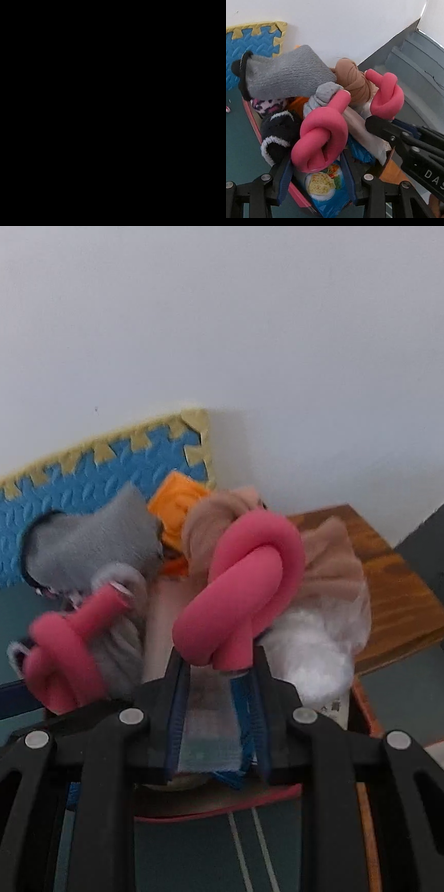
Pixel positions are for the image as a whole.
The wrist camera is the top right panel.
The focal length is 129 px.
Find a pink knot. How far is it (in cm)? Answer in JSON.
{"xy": [322, 137], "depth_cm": 9.2}
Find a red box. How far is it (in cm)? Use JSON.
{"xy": [252, 118], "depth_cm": 15.3}
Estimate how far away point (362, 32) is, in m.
0.47
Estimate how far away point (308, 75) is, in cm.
12.2
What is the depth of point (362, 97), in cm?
15.5
